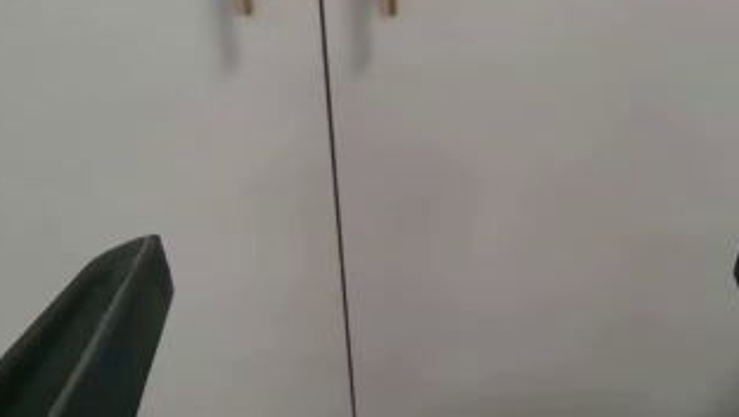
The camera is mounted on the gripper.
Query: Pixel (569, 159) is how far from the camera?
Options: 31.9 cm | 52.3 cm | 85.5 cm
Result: 52.3 cm
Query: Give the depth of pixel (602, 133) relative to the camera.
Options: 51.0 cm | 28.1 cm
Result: 51.0 cm
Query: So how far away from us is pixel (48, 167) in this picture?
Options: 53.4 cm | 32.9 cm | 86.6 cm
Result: 53.4 cm
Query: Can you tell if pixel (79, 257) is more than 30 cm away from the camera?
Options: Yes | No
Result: Yes
